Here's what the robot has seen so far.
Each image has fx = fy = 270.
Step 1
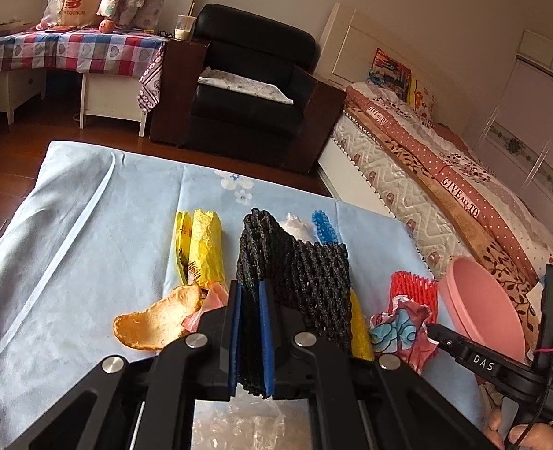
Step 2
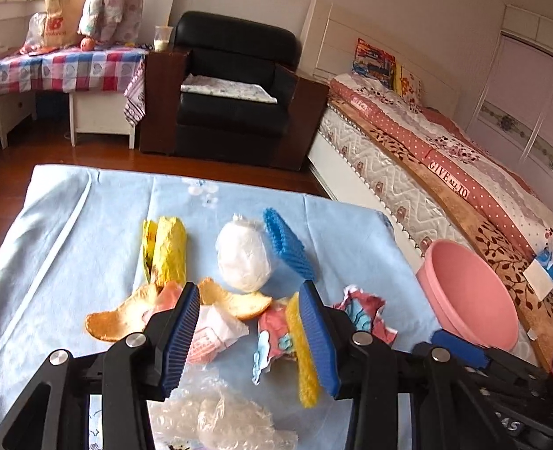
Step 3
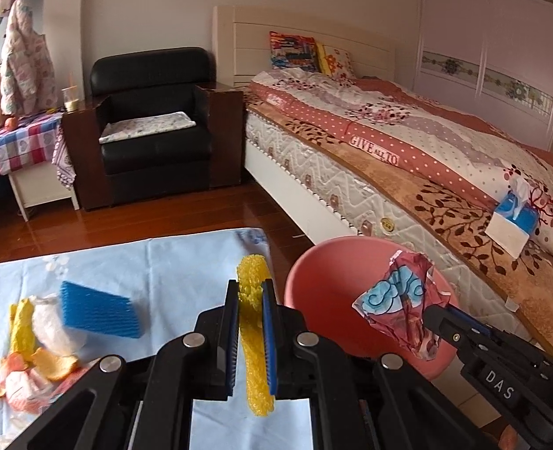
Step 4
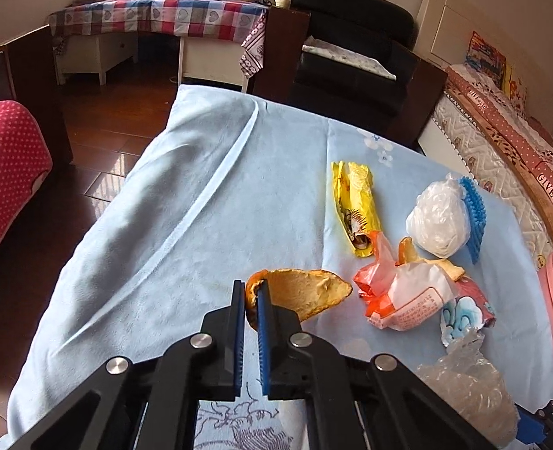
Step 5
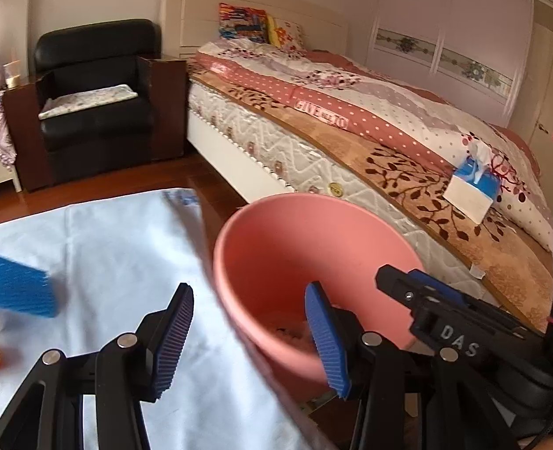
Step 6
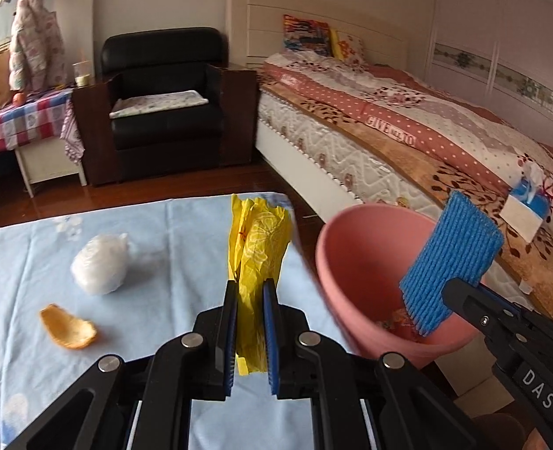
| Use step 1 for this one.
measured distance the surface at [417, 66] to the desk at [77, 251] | 2463 millimetres |
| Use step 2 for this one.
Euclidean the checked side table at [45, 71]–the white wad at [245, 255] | 1450 millimetres |
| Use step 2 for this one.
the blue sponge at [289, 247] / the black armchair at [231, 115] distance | 1150 millimetres |
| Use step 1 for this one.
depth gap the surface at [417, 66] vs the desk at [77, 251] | 1566 millimetres |
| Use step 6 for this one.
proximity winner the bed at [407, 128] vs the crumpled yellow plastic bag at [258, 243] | the crumpled yellow plastic bag |
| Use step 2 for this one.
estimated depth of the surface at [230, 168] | 1408 millimetres |
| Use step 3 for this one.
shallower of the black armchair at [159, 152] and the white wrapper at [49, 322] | the white wrapper |
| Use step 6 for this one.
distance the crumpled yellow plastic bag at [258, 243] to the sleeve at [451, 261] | 125 millimetres |
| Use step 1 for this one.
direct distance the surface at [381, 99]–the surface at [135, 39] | 1315 millimetres |
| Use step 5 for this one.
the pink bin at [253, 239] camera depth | 316 millimetres |
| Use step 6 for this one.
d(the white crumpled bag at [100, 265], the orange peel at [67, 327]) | 74 millimetres |
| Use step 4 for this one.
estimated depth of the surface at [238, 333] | 87 millimetres |
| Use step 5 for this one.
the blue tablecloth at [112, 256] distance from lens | 250 millimetres |
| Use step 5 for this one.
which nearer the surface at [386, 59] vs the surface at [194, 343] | the surface at [194, 343] |
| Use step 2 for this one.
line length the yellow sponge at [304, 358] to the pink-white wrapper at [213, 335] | 64 millimetres |
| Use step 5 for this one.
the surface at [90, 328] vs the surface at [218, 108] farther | the surface at [218, 108] |
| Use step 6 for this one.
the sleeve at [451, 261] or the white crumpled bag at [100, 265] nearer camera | the sleeve |
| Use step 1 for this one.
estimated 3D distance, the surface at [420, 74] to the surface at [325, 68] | 893 millimetres |
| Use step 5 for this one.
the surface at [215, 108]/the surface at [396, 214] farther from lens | the surface at [215, 108] |
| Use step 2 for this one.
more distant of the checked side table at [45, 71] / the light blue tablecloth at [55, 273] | the checked side table |
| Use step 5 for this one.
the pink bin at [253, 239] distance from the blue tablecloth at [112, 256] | 162 millimetres |
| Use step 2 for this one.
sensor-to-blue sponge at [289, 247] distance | 238 millimetres |
